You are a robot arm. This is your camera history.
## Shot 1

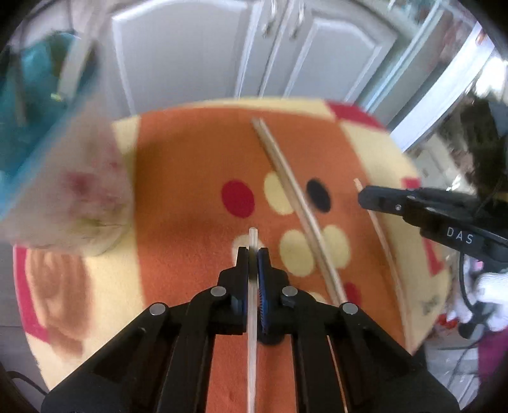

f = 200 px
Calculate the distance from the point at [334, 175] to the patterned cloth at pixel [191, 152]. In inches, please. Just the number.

6.0

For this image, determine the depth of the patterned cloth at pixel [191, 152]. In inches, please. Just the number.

6.9

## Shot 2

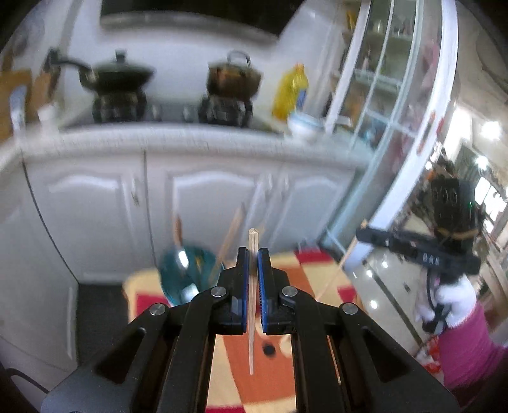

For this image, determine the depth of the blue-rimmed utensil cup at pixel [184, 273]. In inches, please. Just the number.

13.0

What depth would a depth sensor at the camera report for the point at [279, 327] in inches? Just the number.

2.7

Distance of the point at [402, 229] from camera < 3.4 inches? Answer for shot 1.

No

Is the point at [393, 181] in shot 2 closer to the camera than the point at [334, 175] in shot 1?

No

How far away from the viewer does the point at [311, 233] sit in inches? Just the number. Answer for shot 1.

6.5

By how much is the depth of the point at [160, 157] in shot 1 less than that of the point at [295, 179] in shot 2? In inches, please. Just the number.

22.2

